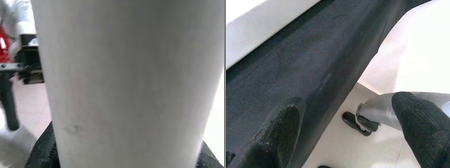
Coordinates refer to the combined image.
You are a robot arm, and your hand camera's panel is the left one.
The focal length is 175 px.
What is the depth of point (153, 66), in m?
0.041
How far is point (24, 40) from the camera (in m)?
0.218
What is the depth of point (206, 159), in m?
0.064
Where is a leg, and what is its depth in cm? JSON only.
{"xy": [131, 70], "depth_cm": 4.2}
